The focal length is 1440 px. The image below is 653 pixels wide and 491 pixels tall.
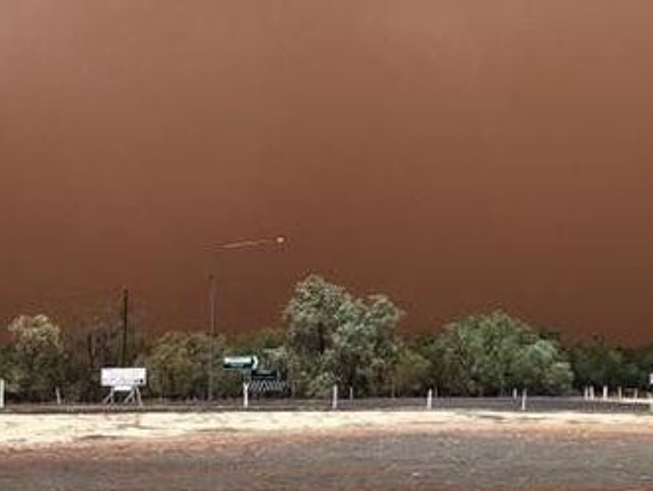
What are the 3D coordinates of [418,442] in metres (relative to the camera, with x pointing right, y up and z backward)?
(3.99, -8.56, -63.90)

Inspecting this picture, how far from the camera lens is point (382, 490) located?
42.2 m

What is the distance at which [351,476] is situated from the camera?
154ft

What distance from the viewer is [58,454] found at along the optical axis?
5574 centimetres

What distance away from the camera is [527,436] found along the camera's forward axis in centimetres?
7015

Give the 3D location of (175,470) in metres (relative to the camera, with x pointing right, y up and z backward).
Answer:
(-5.15, -7.61, -49.47)

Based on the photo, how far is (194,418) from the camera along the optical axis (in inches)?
2941

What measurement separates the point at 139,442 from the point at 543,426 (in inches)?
1020

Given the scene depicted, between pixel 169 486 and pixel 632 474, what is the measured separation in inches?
609

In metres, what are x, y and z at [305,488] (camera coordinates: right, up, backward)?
(-0.62, -7.09, -42.89)

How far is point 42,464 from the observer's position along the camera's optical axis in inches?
2027

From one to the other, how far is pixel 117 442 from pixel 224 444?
4.54m

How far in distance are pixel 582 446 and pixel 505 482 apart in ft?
62.8

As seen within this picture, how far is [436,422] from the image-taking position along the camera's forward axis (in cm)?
7965

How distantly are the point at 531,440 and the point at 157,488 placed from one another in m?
28.0

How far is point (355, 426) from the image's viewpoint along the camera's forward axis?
74.8m

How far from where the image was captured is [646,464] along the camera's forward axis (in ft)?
173
